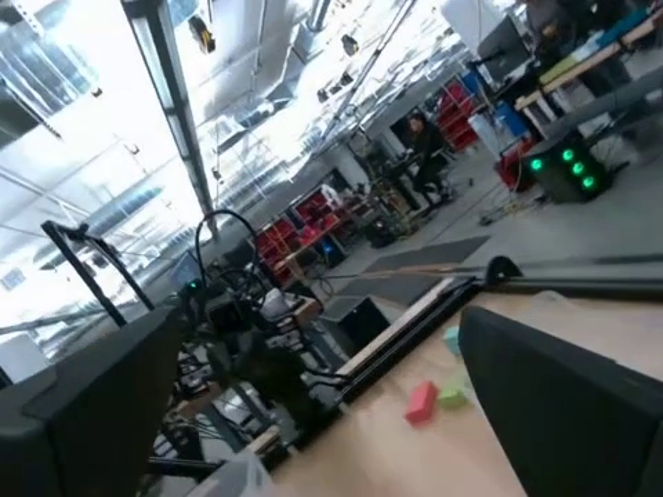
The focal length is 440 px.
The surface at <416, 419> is 0 centimetres above the table.
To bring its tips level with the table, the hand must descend 27 centimetres.
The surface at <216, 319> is 25 centimetres above the table.
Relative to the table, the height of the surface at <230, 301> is 26 centimetres.
